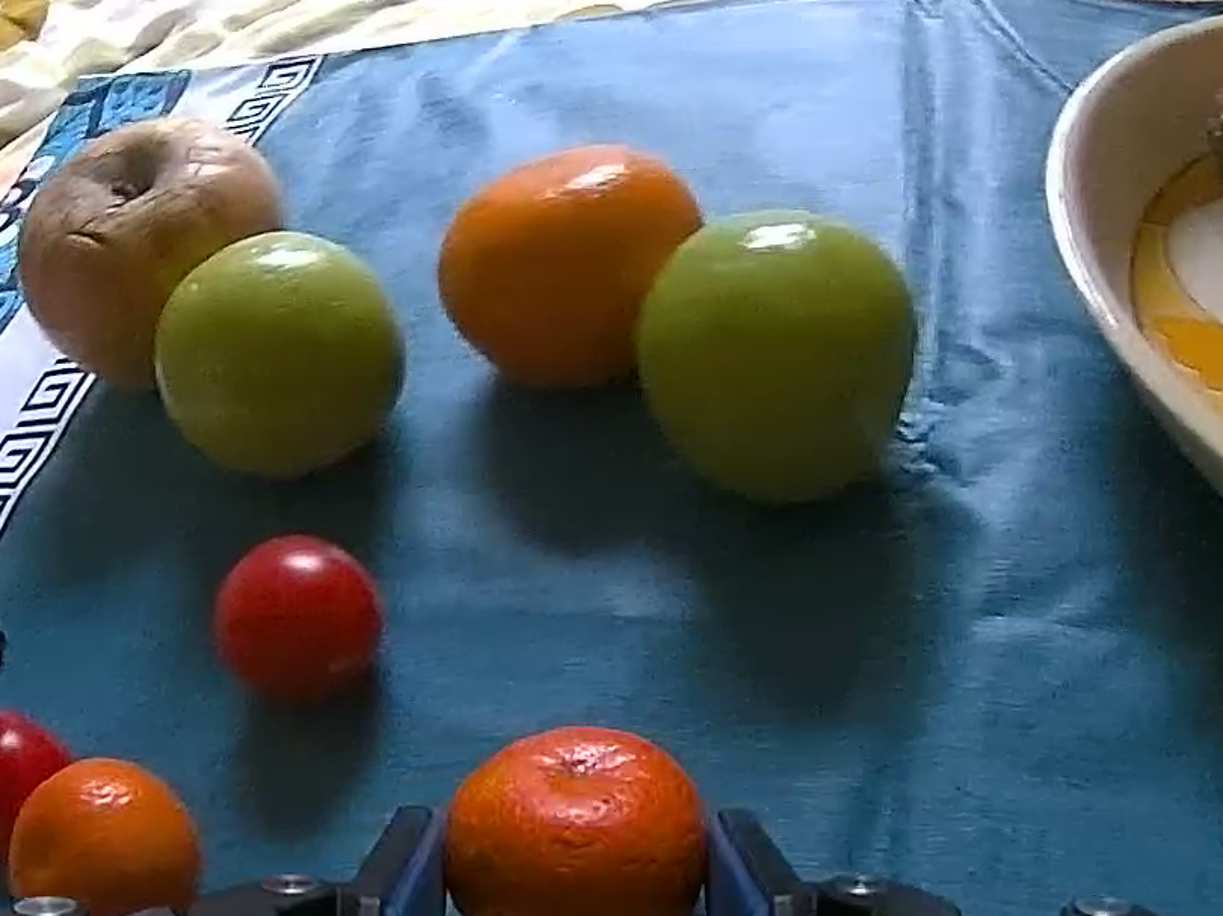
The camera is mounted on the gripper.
Horizontal move in the image needed to bring the apple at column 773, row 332 to the cloth at column 1024, row 672: right.
The apple is the target; the vertical direction the cloth at column 1024, row 672 needs to travel in the image is up.
The horizontal direction the apple must move in the image to reach the big orange at column 571, row 842 is left.
The big orange at column 571, row 842 is the target; the vertical direction the cloth at column 1024, row 672 needs to travel in the image is down.
